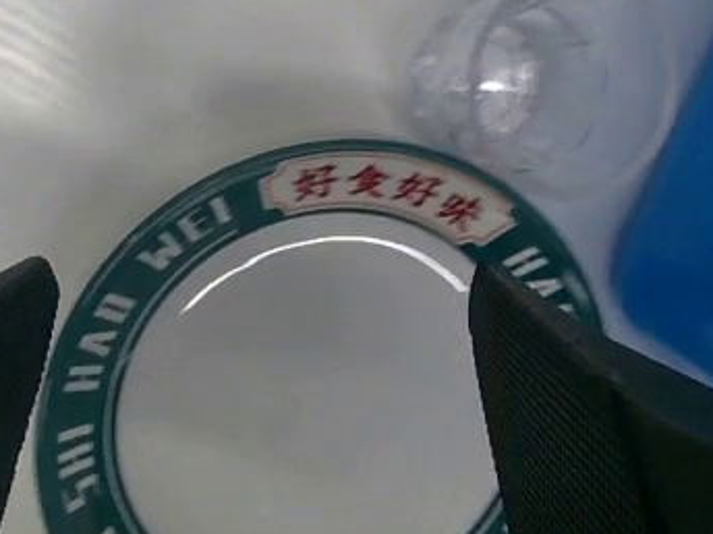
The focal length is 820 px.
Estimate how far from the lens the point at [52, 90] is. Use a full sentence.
The distance from the camera to the point at [52, 90] comes out to 24.4cm.
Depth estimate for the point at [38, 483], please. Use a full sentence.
Looking through the camera, the point at [38, 483] is about 25.2cm away.
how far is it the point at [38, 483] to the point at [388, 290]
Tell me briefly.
The point at [38, 483] and the point at [388, 290] are 12.9cm apart.
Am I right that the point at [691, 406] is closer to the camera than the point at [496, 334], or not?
Yes
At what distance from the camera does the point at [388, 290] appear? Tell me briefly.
The depth of the point at [388, 290] is 28.6cm.
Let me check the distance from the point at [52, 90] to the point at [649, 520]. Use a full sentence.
A string stretched from the point at [52, 90] to the point at [649, 520] would measure 22.1cm.
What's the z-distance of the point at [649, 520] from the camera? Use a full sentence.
The distance from the camera to the point at [649, 520] comes out to 7.8cm.
